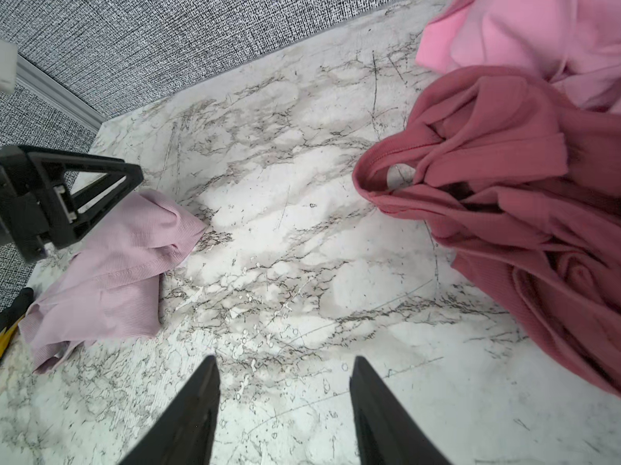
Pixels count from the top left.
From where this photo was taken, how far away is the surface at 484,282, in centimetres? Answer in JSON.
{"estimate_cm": 19.4}
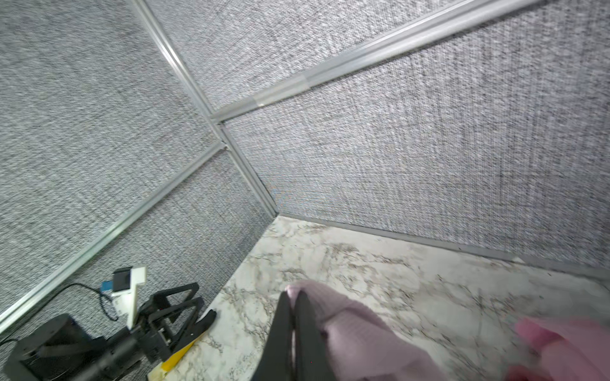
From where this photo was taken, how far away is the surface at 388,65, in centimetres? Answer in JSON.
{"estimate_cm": 38.9}
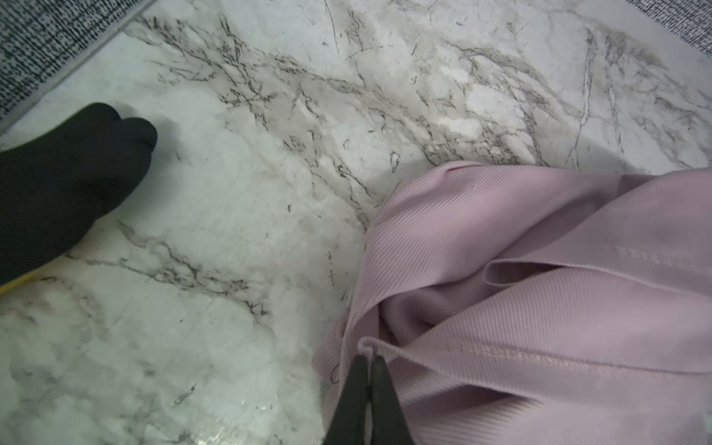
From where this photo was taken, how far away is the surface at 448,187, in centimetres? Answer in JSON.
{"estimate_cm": 15.2}
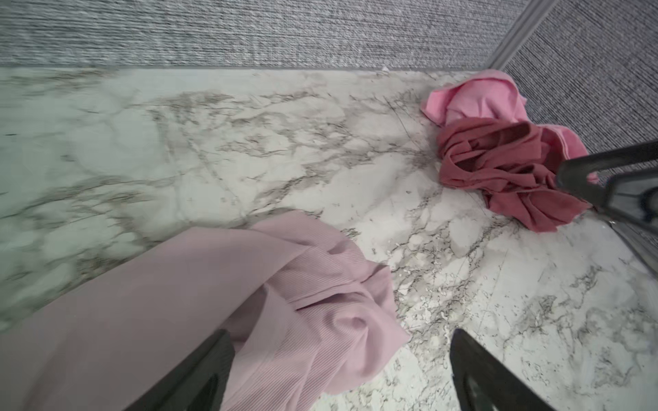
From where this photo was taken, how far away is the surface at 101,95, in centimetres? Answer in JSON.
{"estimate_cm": 29.9}
